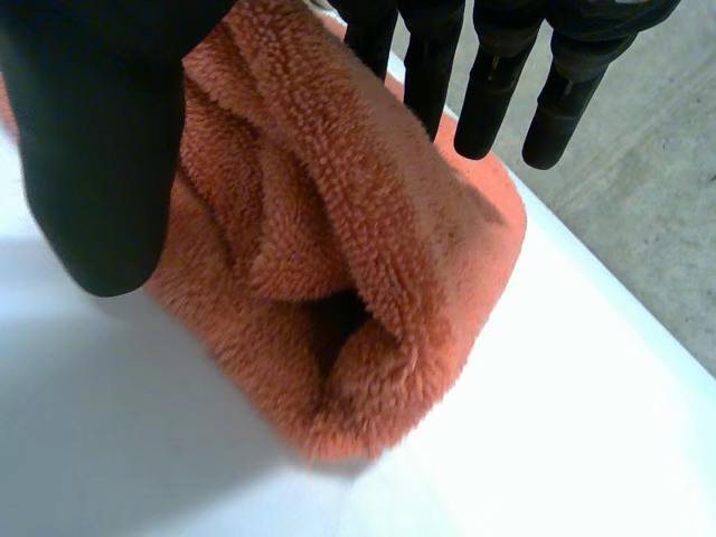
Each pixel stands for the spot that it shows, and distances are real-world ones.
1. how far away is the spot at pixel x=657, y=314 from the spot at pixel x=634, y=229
0.110 m
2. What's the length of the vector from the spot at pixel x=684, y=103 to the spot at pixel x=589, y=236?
0.187 m
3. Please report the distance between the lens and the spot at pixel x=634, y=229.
0.558 m
